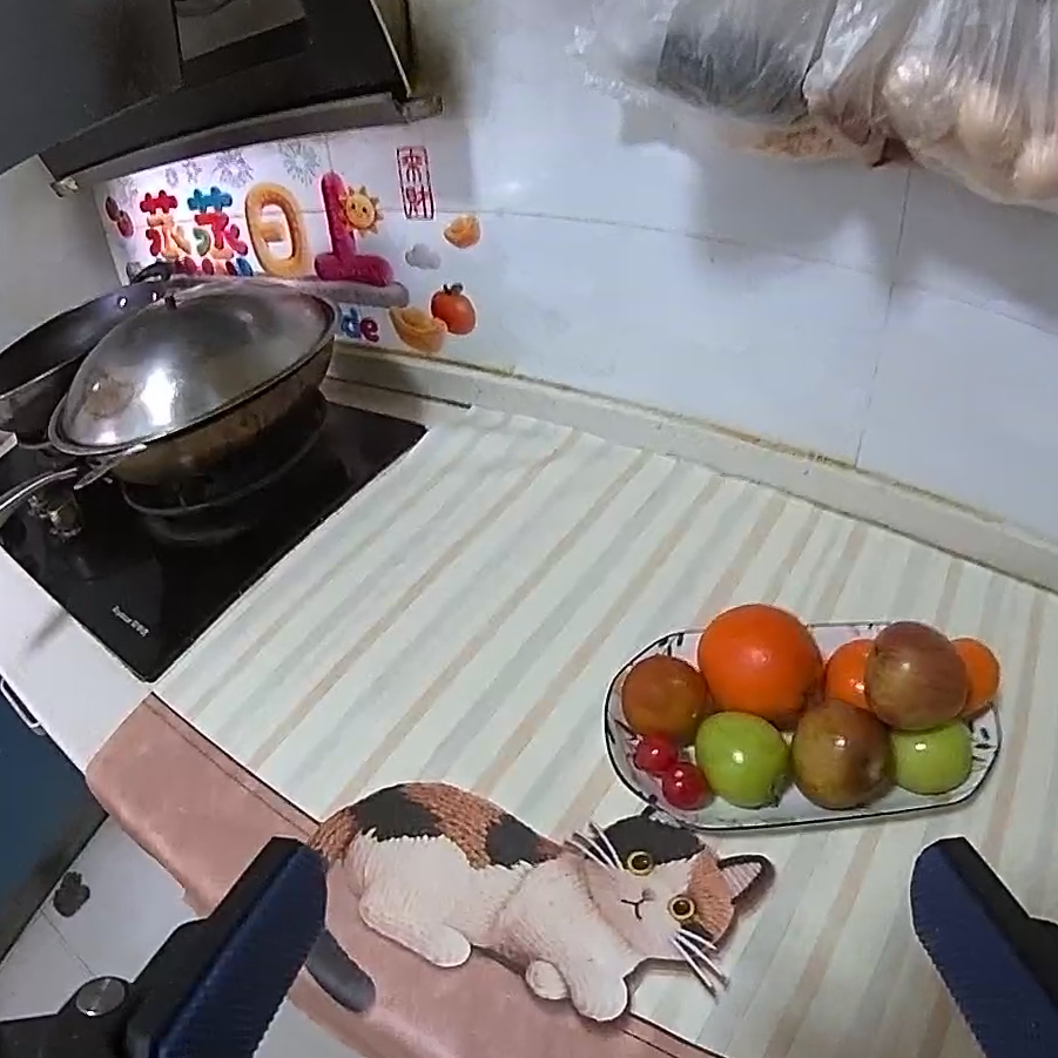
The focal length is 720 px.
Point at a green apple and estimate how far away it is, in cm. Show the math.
Pixel: (742, 755)
Endpoints: (694, 750), (788, 768)
Size in the image = √((788 - 694)² + (768 - 750)²) = 96 px
Actual size ≈ 5.8 cm
Depth = focal length · actual size / size in the image = 720 · 5.8 / 96 = 43.5 cm
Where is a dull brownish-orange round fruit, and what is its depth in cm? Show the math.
Pixel: (665, 691)
Endpoints: (621, 689), (709, 706)
Size in the image = √((709 - 621)² + (706 - 689)²) = 90 px
Actual size ≈ 5.6 cm
Depth = focal length · actual size / size in the image = 720 · 5.6 / 90 = 44.8 cm
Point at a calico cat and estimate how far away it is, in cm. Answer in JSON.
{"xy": [449, 876], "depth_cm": 42.0}
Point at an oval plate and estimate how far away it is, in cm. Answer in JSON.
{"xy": [900, 802], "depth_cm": 42.9}
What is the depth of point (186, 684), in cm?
51.9
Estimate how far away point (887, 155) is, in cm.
36.3
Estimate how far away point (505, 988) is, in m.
0.373
